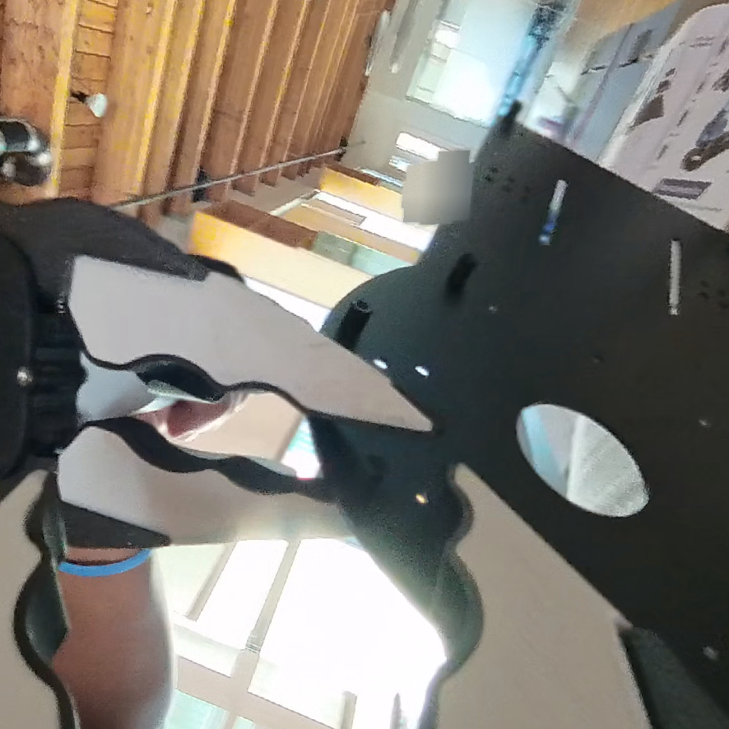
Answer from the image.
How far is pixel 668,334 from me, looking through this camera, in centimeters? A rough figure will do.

27 cm

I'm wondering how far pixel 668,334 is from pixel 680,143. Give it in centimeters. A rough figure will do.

33 cm

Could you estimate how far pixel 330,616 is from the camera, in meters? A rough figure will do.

2.61 m

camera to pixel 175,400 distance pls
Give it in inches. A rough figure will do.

9 in

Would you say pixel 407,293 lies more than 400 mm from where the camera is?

No

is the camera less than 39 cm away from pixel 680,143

No

